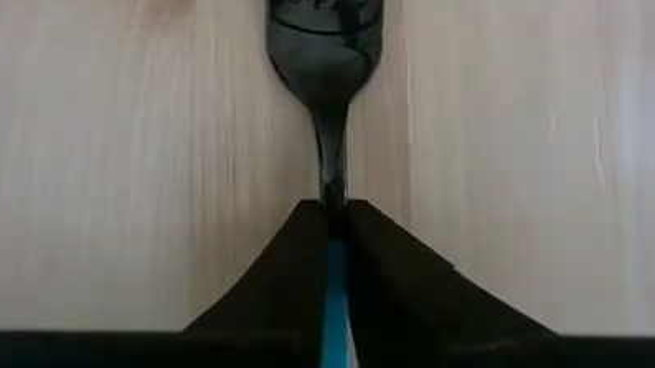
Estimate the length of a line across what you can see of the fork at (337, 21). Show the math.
Real size ≈ 2.4 cm
Edge pixels: (268, 17), (382, 24)
Size in pixels = √((382 − 268)² + (24 − 17)²) = 114 px
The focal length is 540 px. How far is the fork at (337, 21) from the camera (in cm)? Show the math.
Depth = focal length × real size ÷ size in pixels = 540 × 2.4 ÷ 114 = 11.4 cm
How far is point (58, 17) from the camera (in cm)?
11.1
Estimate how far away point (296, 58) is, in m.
0.11
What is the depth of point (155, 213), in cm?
10.8
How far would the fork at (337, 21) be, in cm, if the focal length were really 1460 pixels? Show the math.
Depth = focal length × real size ÷ size in pixels = 1460 × 2.4 ÷ 114 = 30.7 cm
